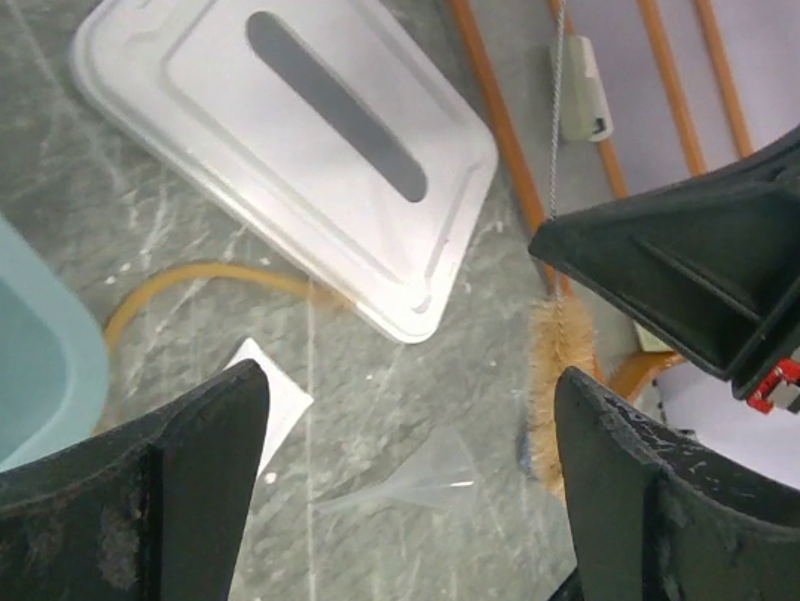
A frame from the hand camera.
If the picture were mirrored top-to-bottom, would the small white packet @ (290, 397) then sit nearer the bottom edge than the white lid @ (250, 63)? no
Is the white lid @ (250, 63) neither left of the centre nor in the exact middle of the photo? no
